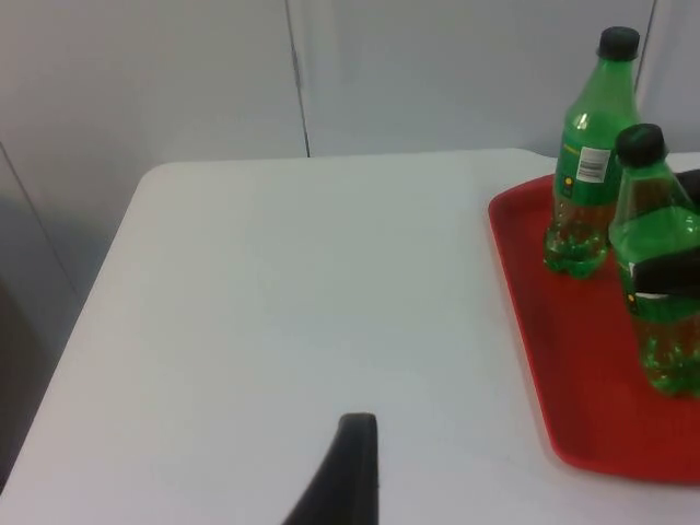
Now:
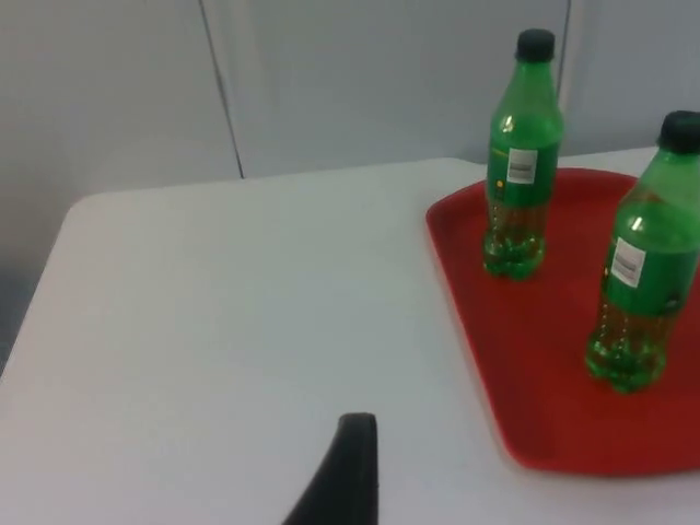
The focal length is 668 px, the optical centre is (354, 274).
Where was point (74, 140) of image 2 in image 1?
[153, 109]
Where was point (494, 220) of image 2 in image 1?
[559, 217]
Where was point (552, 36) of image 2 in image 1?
[637, 36]
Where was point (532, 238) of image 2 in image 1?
[596, 238]
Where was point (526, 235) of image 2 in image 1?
[590, 234]
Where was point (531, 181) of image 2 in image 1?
[600, 180]
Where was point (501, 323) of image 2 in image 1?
[557, 320]
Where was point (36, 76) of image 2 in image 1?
[122, 44]
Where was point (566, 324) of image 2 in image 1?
[623, 327]
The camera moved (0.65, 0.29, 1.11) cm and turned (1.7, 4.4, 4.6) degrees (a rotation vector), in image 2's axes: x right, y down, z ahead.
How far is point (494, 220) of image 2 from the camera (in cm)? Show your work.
In image 1: (559, 217)
Lens distortion: small
With the camera's turn undone = (559, 217) rotated by (-1.7, -4.4, -4.6) degrees = (499, 224)
Disparity in x = 499 − 494 = 5 px, too small to triangulate
Depth ≈ 64.0 cm
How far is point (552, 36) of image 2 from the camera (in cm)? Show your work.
In image 1: (637, 36)
Lens distortion: small
With the camera's turn undone = (637, 36) rotated by (-1.7, -4.4, -4.6) degrees = (558, 45)
Disparity in y = 45 − 36 = 9 px, too small to triangulate
Depth ≈ 52.8 cm
